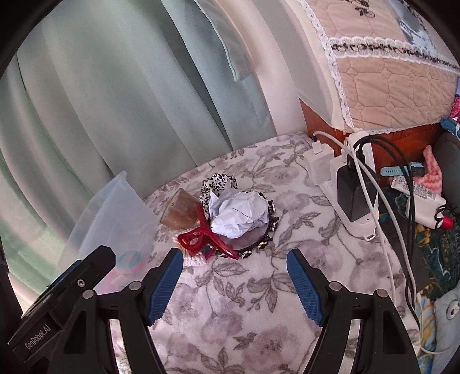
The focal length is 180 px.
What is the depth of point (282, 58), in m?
0.299
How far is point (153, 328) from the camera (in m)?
0.227
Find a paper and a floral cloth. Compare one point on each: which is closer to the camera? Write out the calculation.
Paper: at (237, 212), depth: about 23.3 cm
Floral cloth: at (233, 317), depth: about 19.9 cm
Comparison: 19.9 < 23.3
Closer: floral cloth
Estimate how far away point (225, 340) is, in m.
0.179
